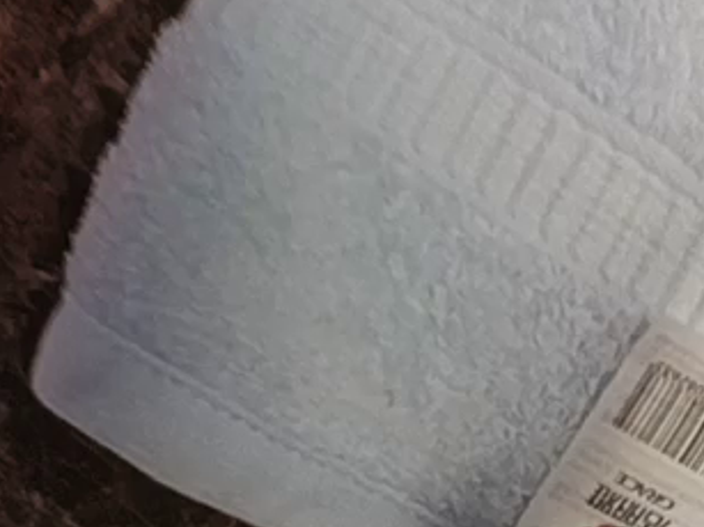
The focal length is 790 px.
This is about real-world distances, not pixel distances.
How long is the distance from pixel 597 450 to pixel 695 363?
21mm

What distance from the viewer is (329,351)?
13.0cm

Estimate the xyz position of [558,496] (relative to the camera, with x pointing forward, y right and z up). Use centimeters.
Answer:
(12.2, 3.4, -3.8)

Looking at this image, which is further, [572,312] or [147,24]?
[147,24]

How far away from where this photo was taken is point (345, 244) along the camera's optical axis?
127 millimetres

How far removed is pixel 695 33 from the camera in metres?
0.114

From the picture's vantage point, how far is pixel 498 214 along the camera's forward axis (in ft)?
0.391

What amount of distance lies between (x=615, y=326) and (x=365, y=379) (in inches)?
1.63

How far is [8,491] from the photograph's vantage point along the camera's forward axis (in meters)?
0.159

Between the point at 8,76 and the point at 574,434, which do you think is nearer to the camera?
the point at 574,434

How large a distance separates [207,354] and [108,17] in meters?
0.068

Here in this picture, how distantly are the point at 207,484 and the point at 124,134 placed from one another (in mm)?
68

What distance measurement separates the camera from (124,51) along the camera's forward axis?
0.143 metres

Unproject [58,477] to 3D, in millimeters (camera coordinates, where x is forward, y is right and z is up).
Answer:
(155, -61, -46)

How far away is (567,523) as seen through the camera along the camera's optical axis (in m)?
0.122

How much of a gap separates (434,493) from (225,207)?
61 millimetres

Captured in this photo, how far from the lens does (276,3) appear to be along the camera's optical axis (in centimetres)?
12.8

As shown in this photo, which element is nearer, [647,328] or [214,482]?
[647,328]

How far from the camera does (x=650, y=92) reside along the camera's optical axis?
11.5 centimetres

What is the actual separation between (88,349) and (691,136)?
0.382ft

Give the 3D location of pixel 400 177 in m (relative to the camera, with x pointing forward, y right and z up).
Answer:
(0.123, 0.008, 0.013)
